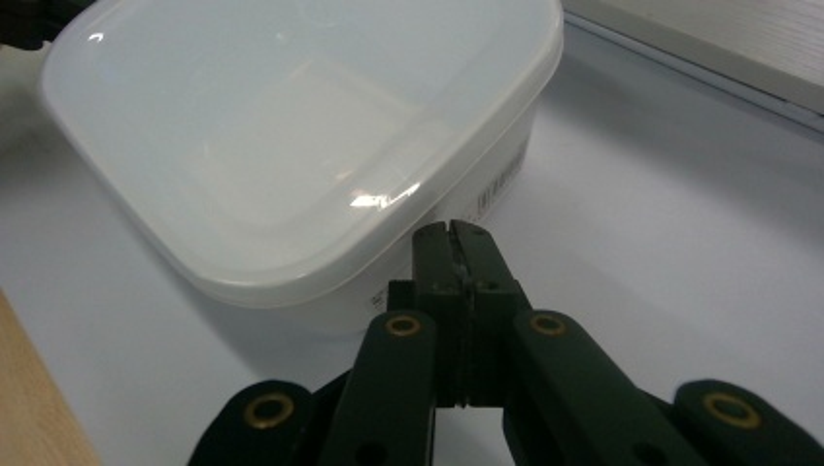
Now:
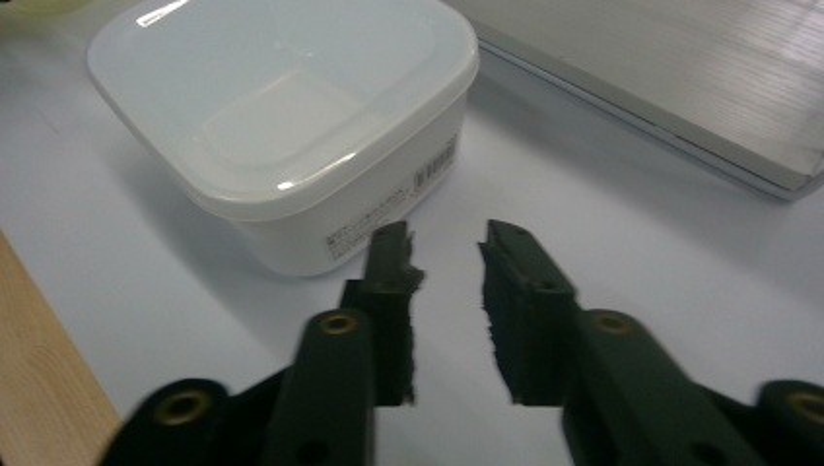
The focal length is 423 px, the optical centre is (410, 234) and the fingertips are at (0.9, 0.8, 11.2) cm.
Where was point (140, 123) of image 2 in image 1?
[113, 178]
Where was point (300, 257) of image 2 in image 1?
[345, 316]
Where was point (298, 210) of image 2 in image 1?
[338, 284]
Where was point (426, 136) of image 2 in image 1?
[500, 147]
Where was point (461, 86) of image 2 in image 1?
[544, 75]
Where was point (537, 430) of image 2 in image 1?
out of view
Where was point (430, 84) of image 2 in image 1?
[502, 81]
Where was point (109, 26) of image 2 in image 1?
[64, 44]
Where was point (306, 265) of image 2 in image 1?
[352, 321]
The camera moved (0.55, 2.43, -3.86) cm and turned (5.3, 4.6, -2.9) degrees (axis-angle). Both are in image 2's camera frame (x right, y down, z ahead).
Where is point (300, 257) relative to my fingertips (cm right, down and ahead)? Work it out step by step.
Same point in image 1: (345, 316)
Lens distortion: small
Corrected for the turn = (345, 316) rotated by (-5.3, -4.6, 2.9) degrees = (303, 355)
Parallax in y = 355 − 257 = 98 px
Pixels from centre = 355 − 234 = 121 px
Depth = (focal length × move down − pixels from centre × move ahead) ÷ parallax = (423 × 2.43 − 121 × (-3.86)) ÷ 98 = (1027.89 − (-467.06)) ÷ 98 = 1494.95 ÷ 98 = 15.3 cm
Right of the camera = (x − centre x) × depth ÷ focal length = (300 − 410) × 15.3 ÷ 423 = -4.0 cm
Down from the camera = (y − centre y) × depth ÷ focal length = (257 − 234) × 15.3 ÷ 423 = 0.8 cm
From the fingertips = (right, down, depth) − fingertips = (-4.0, 0.8, 15.3) − (0.9, 0.8, 11.2) = (-4.9, 0.0, 4.1) cm
Between the fingers? no
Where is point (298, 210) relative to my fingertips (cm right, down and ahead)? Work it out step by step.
Same point in image 1: (338, 284)
Lens distortion: small
Corrected for the turn = (338, 284) rotated by (-5.3, -4.6, 2.9) degrees = (298, 321)
Parallax in y = 321 − 210 = 111 px
Pixels from centre = 321 − 234 = 87 px
Depth = (focal length × move down − pixels from centre × move ahead) ÷ parallax = (423 × 2.43 − 87 × (-3.86)) ÷ 111 = (1027.89 − (-335.82)) ÷ 111 = 1363.71 ÷ 111 = 12.3 cm
Right of the camera = (x − centre x) × depth ÷ focal length = (298 − 410) × 12.3 ÷ 423 = -3.3 cm
Down from the camera = (y − centre y) × depth ÷ focal length = (210 − 234) × 12.3 ÷ 423 = -0.7 cm
From the fingertips = (right, down, depth) − fingertips = (-3.3, -0.7, 12.3) − (0.9, 0.8, 11.2) = (-4.2, -1.5, 1.1) cm
Between the fingers? maybe
